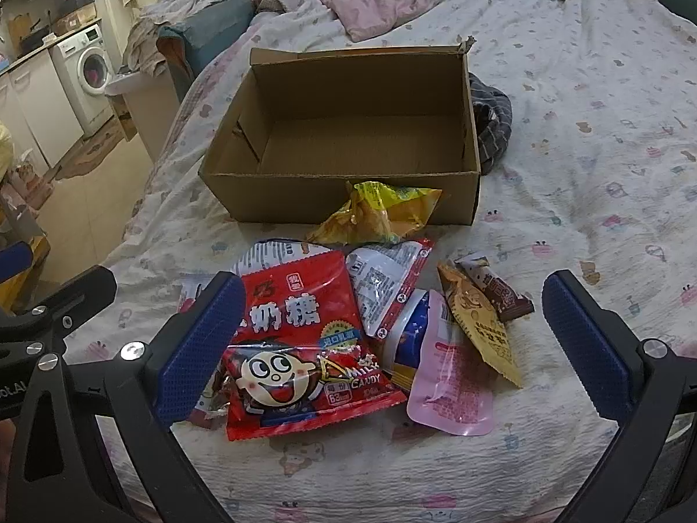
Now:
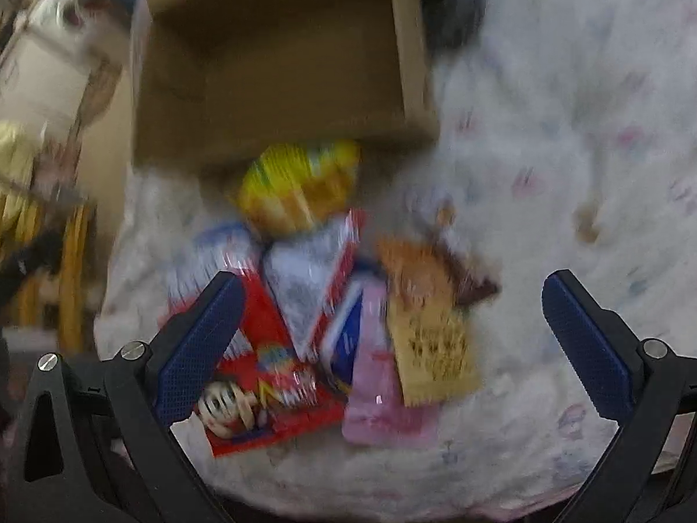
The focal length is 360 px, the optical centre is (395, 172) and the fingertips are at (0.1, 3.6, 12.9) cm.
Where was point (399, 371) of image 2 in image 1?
[471, 342]
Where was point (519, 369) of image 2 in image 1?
[557, 368]
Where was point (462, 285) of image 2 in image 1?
[504, 301]
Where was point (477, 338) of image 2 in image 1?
[518, 344]
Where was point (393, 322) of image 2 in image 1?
[459, 312]
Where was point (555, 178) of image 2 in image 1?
[562, 247]
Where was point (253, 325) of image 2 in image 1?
[326, 301]
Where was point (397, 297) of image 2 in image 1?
[460, 297]
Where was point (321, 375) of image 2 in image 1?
[383, 359]
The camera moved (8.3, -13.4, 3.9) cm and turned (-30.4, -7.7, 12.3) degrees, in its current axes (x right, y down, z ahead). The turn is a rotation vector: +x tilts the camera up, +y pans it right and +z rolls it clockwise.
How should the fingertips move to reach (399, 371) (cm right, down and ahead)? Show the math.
Same point in image 1: (471, 342)
Lens distortion: significant, but it mostly cancels in the depth
Corrected for the turn = (471, 342) rotated by (30.4, 7.7, -12.3) degrees = (529, 119)
Parallax in y = 119 - 371 = -252 px
Pixels from centre = 119 - 172 = -53 px
Depth = (focal length · move down - pixels from centre · move ahead) / parallax = (360 · (-13.4) - (-53) · 3.9) / (-252) = (-4824 - (-206.7)) / (-252) = -4617.3 / (-252) = 18.3 cm
Right of the camera ≈ 0.3 cm
Down from the camera ≈ 11.4 cm
Offset = (right, down, depth) - fingertips = (0.3, 11.4, 18.3) - (0.1, 3.6, 12.9) = (0.2, 7.8, 5.4) cm
Is that point where the fingertips would close? no
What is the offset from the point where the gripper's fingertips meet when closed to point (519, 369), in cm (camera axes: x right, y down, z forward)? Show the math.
Same point in image 1: (557, 368)
Lens distortion: significant, but it mostly cancels in the depth
Corrected for the turn = (557, 368) rotated by (30.4, 7.7, -12.3) degrees = (616, 126)
Parallax in y = 126 - 369 = -243 px
Pixels from centre = 126 - 172 = -46 px
Depth = (focal length · move down - pixels from centre · move ahead) / parallax = (360 · (-13.4) - (-46) · 3.9) / (-243) = (-4824 - (-179.4)) / (-243) = -4644.6 / (-243) = 19.1 cm
Right of the camera ≈ 7.8 cm
Down from the camera ≈ 12.4 cm
Offset = (right, down, depth) - fingertips = (7.8, 12.4, 19.1) - (0.1, 3.6, 12.9) = (7.7, 8.8, 6.2) cm
Is that point where the fingertips would close? no
